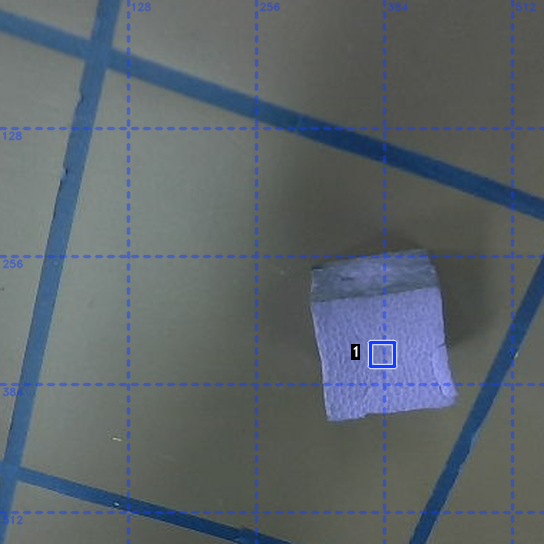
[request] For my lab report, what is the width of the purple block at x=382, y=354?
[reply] 55 mm.
